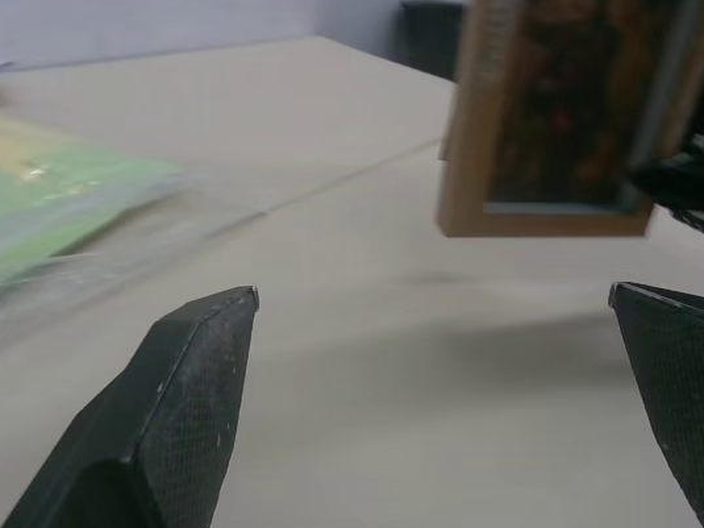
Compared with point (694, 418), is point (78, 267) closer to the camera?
no
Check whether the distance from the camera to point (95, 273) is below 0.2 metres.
no
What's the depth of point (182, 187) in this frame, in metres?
About 0.380 metres.
